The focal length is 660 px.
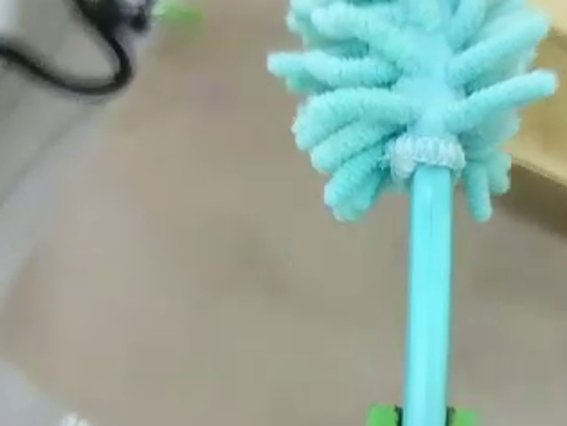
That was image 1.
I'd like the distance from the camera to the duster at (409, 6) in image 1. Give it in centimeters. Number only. 13.6
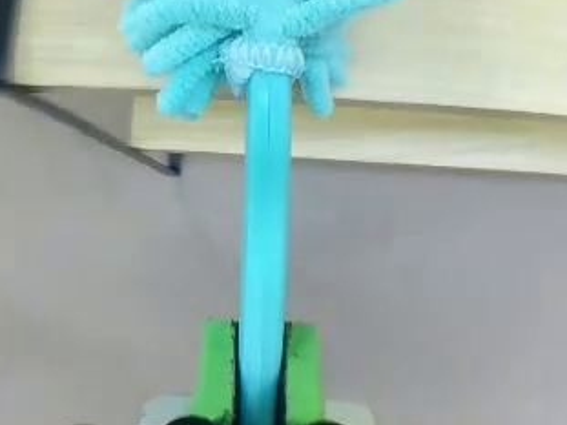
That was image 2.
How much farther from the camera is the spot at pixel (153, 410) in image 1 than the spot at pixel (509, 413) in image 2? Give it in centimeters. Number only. 19.4
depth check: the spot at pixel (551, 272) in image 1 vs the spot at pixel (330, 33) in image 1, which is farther spot at pixel (551, 272) in image 1
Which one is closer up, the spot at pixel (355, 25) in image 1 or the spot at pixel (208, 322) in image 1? spot at pixel (355, 25) in image 1
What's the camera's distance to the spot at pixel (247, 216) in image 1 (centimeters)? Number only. 74.3
